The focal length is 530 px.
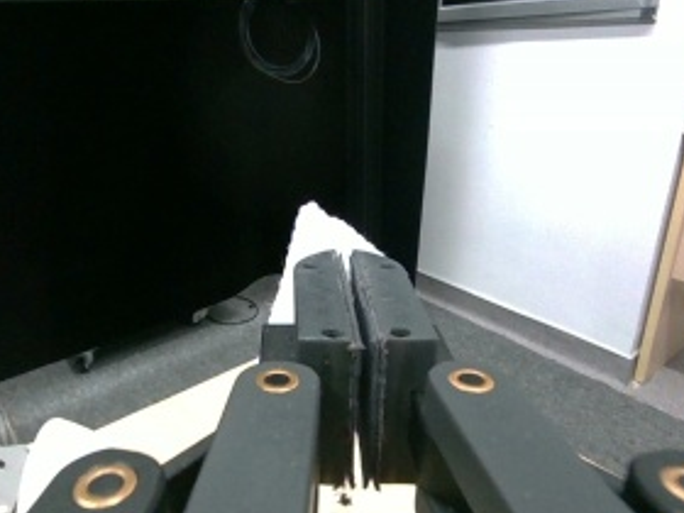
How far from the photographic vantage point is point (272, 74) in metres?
1.496

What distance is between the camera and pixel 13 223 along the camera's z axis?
1.200 m

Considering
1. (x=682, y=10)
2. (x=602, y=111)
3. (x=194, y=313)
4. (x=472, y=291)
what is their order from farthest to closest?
1. (x=472, y=291)
2. (x=194, y=313)
3. (x=602, y=111)
4. (x=682, y=10)

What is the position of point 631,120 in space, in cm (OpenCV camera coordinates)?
(69.4, -32.7, 133.6)

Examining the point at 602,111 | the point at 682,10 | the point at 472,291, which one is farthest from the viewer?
the point at 472,291

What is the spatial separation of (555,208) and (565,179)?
0.089 meters

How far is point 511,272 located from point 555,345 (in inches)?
10.11

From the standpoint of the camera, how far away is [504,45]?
1528 millimetres

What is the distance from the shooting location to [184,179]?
144.9 centimetres

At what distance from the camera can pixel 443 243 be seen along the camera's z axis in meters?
1.921

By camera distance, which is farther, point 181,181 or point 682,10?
point 181,181

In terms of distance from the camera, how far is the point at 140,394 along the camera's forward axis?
144.9cm

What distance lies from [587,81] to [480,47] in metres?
0.339

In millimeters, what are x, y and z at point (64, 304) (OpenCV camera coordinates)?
(-741, 127, 1359)

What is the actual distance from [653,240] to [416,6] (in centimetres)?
83.1

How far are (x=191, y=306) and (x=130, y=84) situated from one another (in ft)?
2.251

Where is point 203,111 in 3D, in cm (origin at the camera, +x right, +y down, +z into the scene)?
(-37.4, -39.2, 140.9)

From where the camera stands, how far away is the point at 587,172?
1455mm

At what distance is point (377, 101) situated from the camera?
149.8 cm

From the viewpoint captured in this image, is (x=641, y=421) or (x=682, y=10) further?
(x=641, y=421)

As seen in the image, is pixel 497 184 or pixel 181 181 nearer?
pixel 181 181

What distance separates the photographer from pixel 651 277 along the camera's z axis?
1.419 metres

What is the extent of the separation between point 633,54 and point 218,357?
1359 mm
